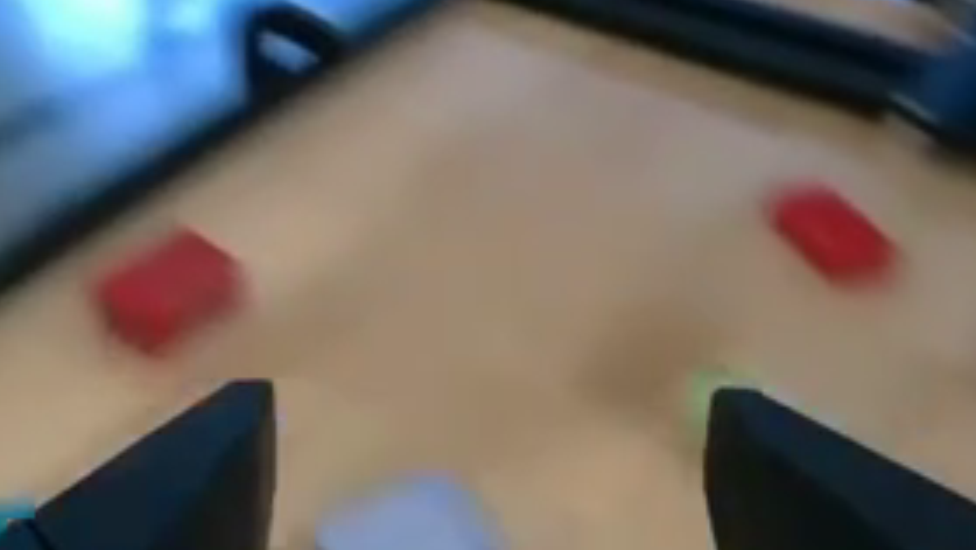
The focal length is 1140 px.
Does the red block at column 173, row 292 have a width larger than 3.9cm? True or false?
true
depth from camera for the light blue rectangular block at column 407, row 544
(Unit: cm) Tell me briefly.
The light blue rectangular block at column 407, row 544 appears at a camera distance of 40.1cm.
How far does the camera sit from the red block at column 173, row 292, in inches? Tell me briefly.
Along the camera's viewing axis, the red block at column 173, row 292 is 20.1in out.
